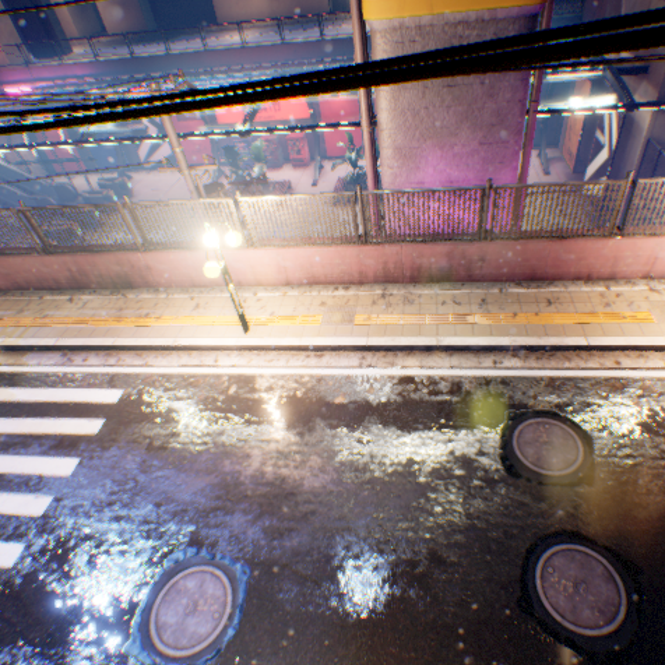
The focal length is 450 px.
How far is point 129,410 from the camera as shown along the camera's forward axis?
878 cm

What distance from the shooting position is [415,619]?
17.6 feet

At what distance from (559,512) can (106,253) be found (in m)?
10.7

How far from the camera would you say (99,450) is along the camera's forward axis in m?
8.16

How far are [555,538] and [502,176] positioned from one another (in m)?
7.42

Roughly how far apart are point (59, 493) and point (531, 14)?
37.7ft

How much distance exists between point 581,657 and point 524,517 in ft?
5.42

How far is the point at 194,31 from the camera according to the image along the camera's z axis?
148ft

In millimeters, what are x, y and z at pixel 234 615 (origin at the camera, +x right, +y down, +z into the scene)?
(-1235, 3618, 5789)

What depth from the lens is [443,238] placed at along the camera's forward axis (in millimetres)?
9089

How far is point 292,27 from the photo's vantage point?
41.6 meters

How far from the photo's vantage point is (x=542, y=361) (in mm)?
8055

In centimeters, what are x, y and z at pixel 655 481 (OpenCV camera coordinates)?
(470, 216, 608)

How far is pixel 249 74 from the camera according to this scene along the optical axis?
2528 cm

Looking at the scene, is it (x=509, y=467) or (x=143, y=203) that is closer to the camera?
(x=509, y=467)

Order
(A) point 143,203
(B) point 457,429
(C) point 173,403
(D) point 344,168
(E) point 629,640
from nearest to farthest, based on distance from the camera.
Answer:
(E) point 629,640 → (B) point 457,429 → (C) point 173,403 → (A) point 143,203 → (D) point 344,168

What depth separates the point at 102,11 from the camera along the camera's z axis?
4720 cm

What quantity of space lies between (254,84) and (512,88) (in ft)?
26.9

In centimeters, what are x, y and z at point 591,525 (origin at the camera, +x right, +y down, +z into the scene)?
(355, 265, 580)

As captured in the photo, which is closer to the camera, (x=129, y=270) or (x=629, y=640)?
(x=629, y=640)

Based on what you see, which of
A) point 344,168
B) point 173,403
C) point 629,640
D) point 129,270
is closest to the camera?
point 629,640

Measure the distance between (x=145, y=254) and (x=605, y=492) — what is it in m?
10.2

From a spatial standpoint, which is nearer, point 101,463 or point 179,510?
point 179,510
